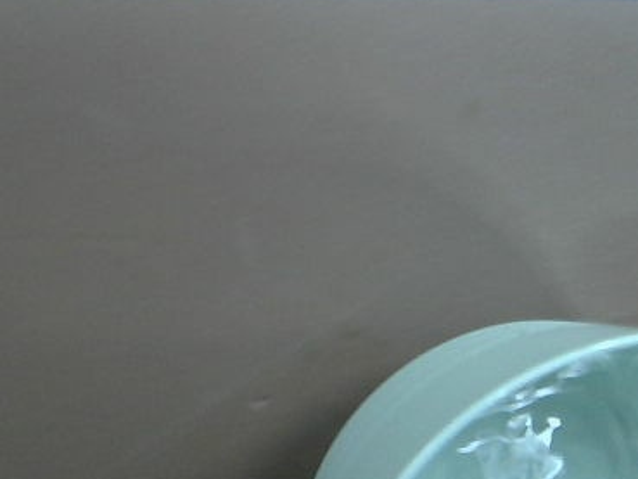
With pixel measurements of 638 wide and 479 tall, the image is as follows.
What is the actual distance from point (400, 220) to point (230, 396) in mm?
57

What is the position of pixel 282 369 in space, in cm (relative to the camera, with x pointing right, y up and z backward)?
(-0.9, -3.0, -19.0)

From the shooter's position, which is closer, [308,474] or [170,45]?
[170,45]

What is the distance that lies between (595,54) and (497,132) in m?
0.03

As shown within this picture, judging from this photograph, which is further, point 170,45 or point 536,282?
point 536,282

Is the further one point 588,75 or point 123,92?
point 588,75

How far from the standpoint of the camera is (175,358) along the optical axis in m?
0.18

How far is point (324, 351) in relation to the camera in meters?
0.19

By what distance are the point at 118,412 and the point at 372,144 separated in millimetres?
84

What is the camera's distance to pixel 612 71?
19.7 centimetres

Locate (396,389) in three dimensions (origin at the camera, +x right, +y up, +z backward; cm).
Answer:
(1.7, -3.4, -18.8)

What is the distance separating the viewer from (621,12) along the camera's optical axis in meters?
0.20

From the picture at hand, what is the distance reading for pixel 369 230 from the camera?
0.621 feet

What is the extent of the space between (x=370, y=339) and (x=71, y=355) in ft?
0.23

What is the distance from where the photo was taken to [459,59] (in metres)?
0.19

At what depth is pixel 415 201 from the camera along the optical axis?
0.19 meters

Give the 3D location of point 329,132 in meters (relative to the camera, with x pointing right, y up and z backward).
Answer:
(0.002, 0.025, -0.184)

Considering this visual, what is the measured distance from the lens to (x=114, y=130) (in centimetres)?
17.3

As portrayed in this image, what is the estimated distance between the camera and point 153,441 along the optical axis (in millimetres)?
185

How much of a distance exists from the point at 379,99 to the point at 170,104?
0.05 m

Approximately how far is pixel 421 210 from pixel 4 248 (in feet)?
0.31
